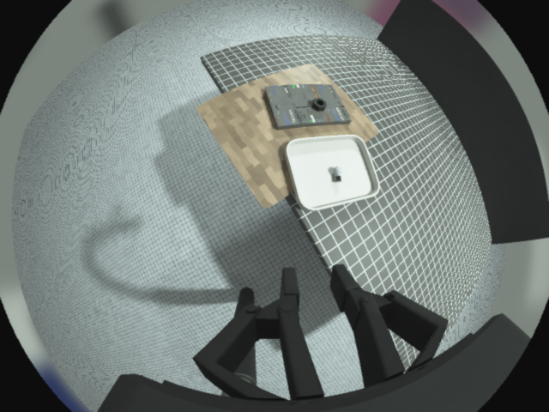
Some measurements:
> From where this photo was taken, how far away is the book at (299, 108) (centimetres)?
Roughly 39.5 cm from the viewpoint.
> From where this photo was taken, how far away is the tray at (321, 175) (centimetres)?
Roughly 38.2 cm from the viewpoint.
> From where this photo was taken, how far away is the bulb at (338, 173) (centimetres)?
Roughly 36.9 cm from the viewpoint.
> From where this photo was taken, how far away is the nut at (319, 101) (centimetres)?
Roughly 39.5 cm from the viewpoint.
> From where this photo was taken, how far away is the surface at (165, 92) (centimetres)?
Roughly 119.8 cm from the viewpoint.
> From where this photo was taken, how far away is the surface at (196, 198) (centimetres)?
Roughly 108.1 cm from the viewpoint.
